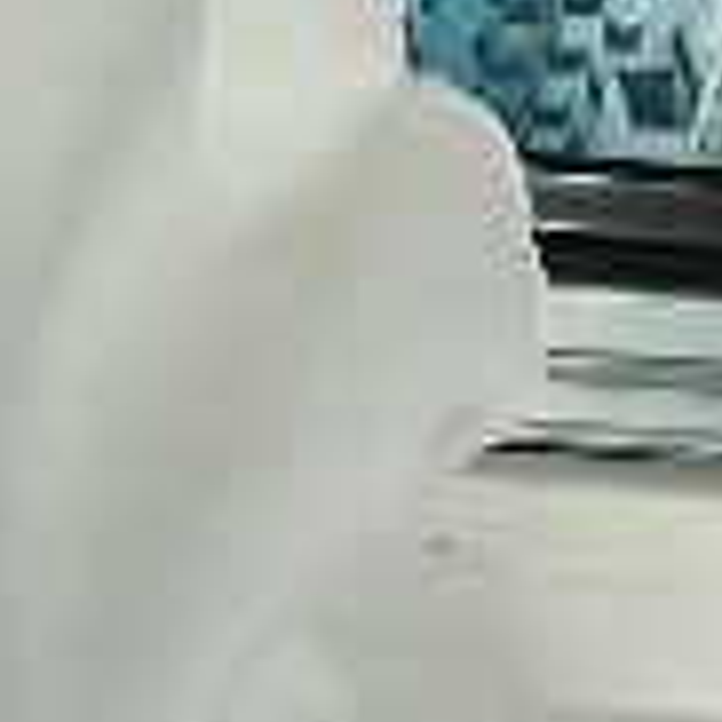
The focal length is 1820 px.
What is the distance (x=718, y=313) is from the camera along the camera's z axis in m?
0.41

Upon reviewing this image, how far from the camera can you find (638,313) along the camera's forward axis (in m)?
0.41

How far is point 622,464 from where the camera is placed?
42.0cm

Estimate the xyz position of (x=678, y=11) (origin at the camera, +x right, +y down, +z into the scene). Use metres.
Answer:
(0.061, -0.067, 0.384)

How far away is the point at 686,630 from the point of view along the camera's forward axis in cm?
44.0

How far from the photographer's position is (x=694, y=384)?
41.5cm

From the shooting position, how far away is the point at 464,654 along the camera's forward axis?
1.420 feet

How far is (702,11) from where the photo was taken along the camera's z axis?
38.5cm

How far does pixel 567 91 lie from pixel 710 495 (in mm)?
101

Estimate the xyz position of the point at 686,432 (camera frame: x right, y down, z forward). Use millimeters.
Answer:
(70, 16, 419)

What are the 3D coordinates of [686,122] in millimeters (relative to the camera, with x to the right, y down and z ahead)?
(64, -47, 393)

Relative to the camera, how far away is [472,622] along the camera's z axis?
16.92 inches

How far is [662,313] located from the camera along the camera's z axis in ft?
1.33
